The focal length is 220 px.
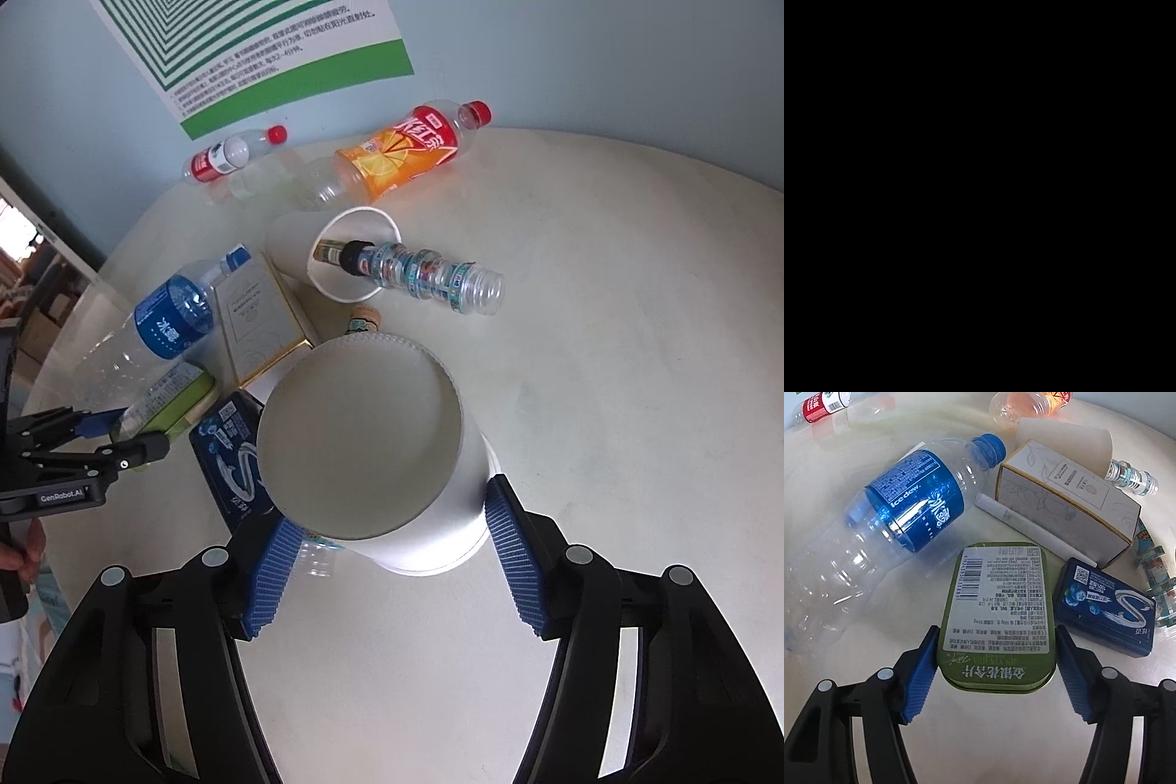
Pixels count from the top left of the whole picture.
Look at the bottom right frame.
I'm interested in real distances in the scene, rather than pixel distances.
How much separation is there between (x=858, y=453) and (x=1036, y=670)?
11.13 inches

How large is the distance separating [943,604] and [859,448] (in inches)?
9.08

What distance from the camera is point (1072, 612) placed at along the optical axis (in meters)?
0.12

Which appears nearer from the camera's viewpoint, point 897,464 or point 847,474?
point 897,464

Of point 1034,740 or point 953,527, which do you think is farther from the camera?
point 953,527

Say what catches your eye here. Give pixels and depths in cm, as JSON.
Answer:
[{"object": "green tin", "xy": [997, 613], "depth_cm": 9.8}]

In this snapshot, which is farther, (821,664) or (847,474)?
(847,474)

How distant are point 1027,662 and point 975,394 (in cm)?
37.9

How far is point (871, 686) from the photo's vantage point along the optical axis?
0.227 ft

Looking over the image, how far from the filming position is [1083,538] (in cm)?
13.1

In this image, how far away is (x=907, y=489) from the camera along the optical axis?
0.10 m

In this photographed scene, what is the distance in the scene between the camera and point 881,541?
0.11 metres

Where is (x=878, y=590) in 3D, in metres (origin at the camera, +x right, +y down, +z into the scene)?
(-0.072, 0.002, 0.145)

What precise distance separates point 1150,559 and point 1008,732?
0.572 feet

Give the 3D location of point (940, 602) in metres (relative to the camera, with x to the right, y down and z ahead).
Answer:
(-0.026, 0.010, 0.143)

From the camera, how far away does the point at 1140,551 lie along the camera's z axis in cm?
15.4

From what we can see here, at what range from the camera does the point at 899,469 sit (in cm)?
9.9

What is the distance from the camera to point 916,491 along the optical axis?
103 mm
